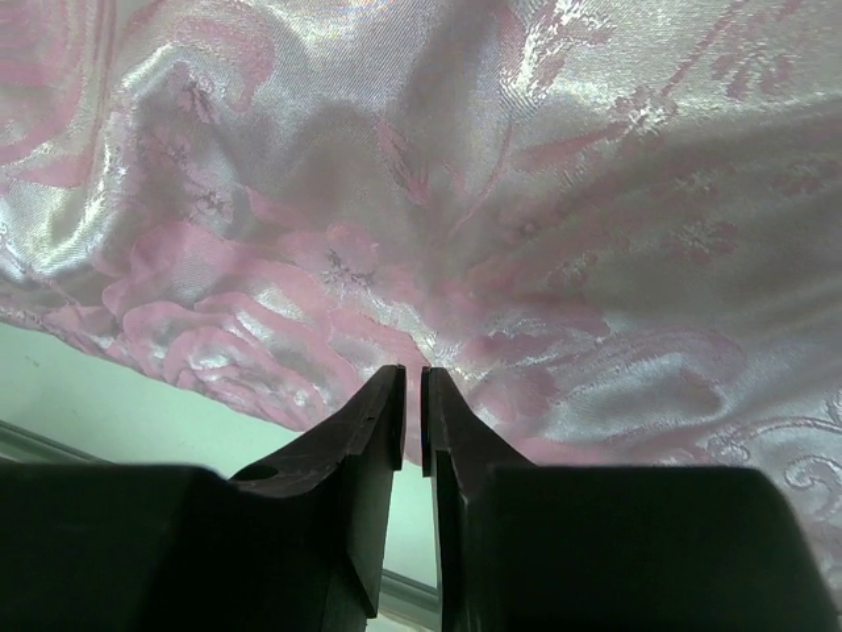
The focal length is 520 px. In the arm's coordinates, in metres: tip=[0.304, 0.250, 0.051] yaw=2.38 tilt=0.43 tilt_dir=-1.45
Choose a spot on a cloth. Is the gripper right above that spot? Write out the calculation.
Cloth: pixel (569, 203)
Spot straight below the gripper: (444, 324)
Offset right in the image ≈ 0.035 m
Offset up in the image ≈ 0.052 m
Image right, in the arm's axes = (cos(yaw), sin(yaw)) = (cos(2.38), sin(2.38)) = (-0.724, 0.690)
Image up, in the arm's axes = (-sin(yaw), cos(yaw)) = (-0.690, -0.724)
Move = offset right · image right + offset up · image up = 0.035 · (-0.724, 0.690) + 0.052 · (-0.690, -0.724) = (-0.061, -0.013) m
New position = tip + move = (0.304, 0.250) + (-0.061, -0.013) = (0.243, 0.237) m
Distance to move = √((-0.061)² + (-0.013)²) = 0.062 m
Lined up (within 0.02 m)? 0.062 ≥ 0.02, so no
